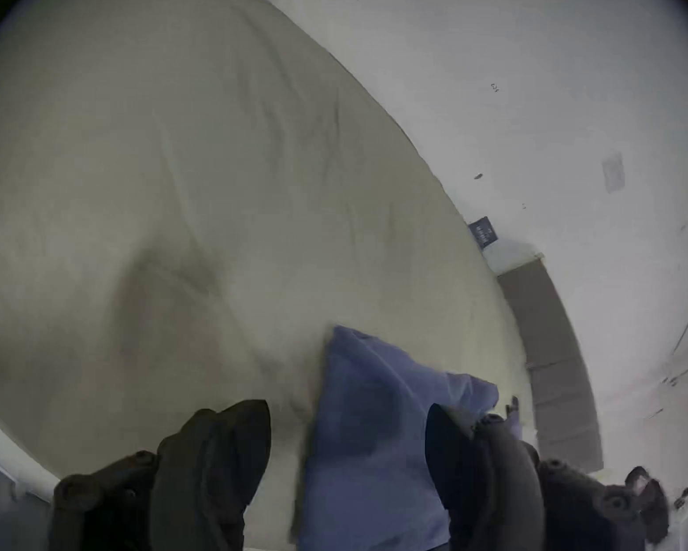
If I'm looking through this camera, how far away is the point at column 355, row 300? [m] It's 0.200 m away.
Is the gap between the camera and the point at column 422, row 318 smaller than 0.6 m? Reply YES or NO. YES.
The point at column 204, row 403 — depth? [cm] About 8.9 cm from the camera.
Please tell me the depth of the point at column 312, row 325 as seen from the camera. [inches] That's 6.2 in.
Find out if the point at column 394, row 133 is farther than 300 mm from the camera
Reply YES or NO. YES.
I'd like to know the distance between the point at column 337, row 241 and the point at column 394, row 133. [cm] approx 67.5 cm
